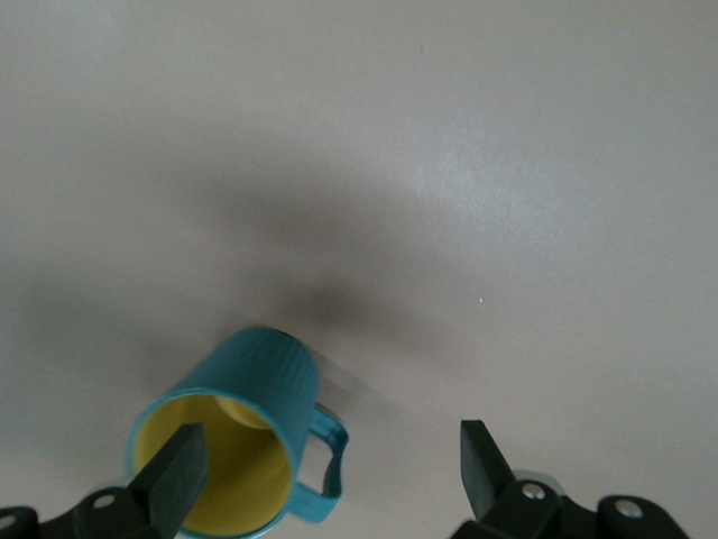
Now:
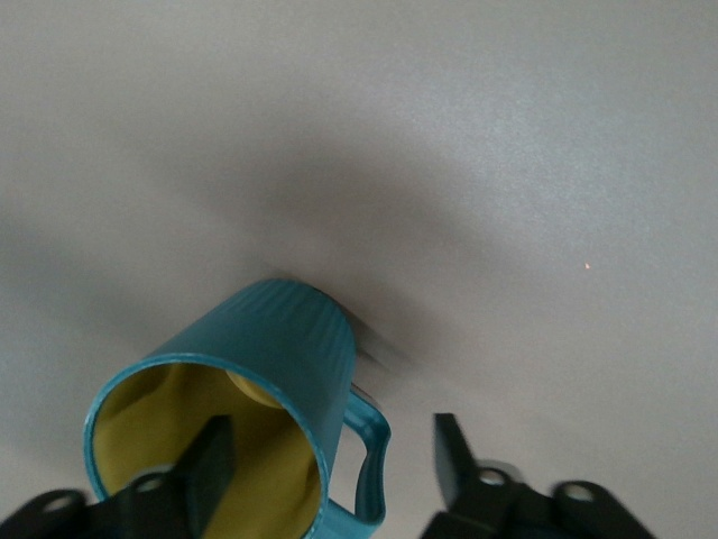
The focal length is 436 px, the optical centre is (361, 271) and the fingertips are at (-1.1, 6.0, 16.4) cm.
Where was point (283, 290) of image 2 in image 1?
[260, 336]
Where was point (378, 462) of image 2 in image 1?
[339, 459]
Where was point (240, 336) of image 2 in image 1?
[231, 373]
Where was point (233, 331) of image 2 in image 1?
[226, 371]
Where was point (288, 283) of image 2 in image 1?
[263, 330]
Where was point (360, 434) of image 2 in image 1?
[326, 441]
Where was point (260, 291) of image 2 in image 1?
[244, 338]
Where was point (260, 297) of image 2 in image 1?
[244, 343]
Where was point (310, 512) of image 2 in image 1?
[286, 493]
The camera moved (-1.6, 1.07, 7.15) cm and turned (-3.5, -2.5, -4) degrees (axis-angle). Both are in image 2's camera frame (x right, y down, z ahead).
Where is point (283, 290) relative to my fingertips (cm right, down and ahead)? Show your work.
In image 1: (260, 336)
Lens distortion: small
Corrected for the turn = (260, 336) rotated by (3.5, 2.5, 4) degrees = (277, 302)
Shift in y = 302 − 290 = 12 px
Pixels from centre = 302 − 271 = 31 px
Depth = (focal length × move down − pixels from centre × move ahead) / shift = (436 × 1.07 − 31 × 7.15) / 12 = (466.52 − 221.65) / 12 = 244.87 / 12 = 20.4 cm
Right of the camera = (x − centre x) × depth / focal length = (283 − 361) × 20.4 / 436 = -3.6 cm
Down from the camera = (y − centre y) × depth / focal length = (290 − 271) × 20.4 / 436 = 0.9 cm
From the fingertips = (right, down, depth) − fingertips = (-3.6, 0.9, 20.4) − (-1.1, 6.0, 16.4) = (-2.5, -5.1, 4.0) cm
Between the fingers? no
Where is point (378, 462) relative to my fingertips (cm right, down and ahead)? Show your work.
In image 1: (339, 459)
Lens distortion: small
Corrected for the turn = (339, 459) rotated by (3.5, 2.5, 4) degrees = (347, 427)
Shift in y = 427 − 462 = -35 px
Pixels from centre = 427 − 271 = 156 px
Depth = (focal length × move down − pixels from centre × move ahead) / shift = (436 × 1.07 − 156 × 7.15) / (-35) = (466.52 − 1115.4) / (-35) = -648.88 / (-35) = 18.5 cm
Right of the camera = (x − centre x) × depth / focal length = (378 − 361) × 18.5 / 436 = 0.7 cm
Down from the camera = (y − centre y) × depth / focal length = (462 − 271) × 18.5 / 436 = 8.1 cm
From the fingertips = (right, down, depth) − fingertips = (0.7, 8.1, 18.5) − (-1.1, 6.0, 16.4) = (1.8, 2.1, 2.1) cm
Between the fingers? no
